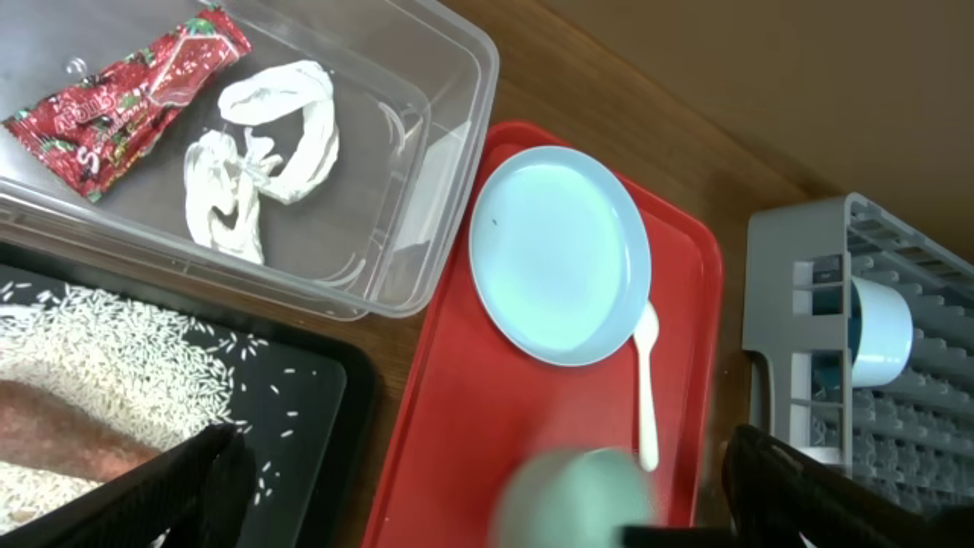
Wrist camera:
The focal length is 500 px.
What's the move from fingertips to the red wrapper, per gripper axis? Roughly is fine. Use a full sentence.
=> Seen from the gripper's frame, the fingertips reach the red wrapper by moving 22 cm to the left, 3 cm up and 21 cm forward.
gripper has to go right for the spoon near <647, 328>? Write 1 for yes and 0 for no.
=> 1
Where along the depth axis is the plate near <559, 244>, counting from the camera? Roughly is fine. Use a full sentence.
=> The plate appears at a camera distance of 43 cm.
In 3D, how far are the fingertips from the red plastic tray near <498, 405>? Roughly is fine. Use a full sentence.
=> Measured from the fingertips, the red plastic tray is 30 cm away.
what sideways move puts the gripper in line with the plate? Roughly is fine. Use a full sentence.
=> The arm's lateral step to align the jaws with the plate is 6 cm to the right.
Report the distance the spoon near <647, 328> lies ahead of the fingertips along the gripper's heading. Roughly is fine. Use a full sentence.
=> The approach depth from the fingertips to the spoon near <647, 328> is about 32 cm.
